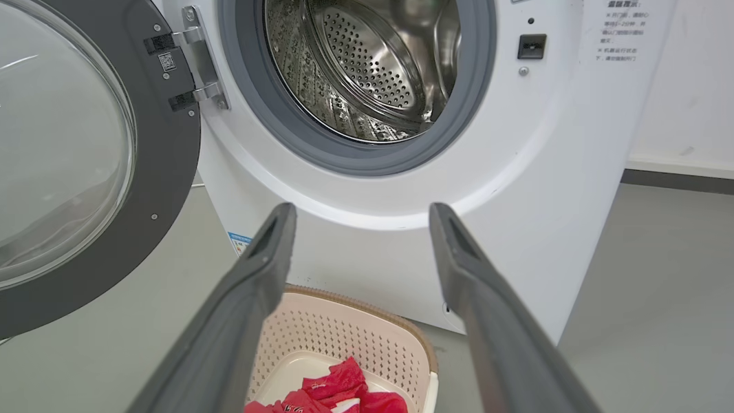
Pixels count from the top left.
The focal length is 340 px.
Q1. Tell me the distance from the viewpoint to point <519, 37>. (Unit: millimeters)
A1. 312mm

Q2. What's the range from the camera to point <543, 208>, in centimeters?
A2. 38.7cm

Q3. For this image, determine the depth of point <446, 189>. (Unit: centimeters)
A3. 44.0cm

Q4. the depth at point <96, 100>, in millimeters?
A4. 371mm

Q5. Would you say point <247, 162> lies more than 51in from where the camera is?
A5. no

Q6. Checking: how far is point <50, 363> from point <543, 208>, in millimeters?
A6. 932mm

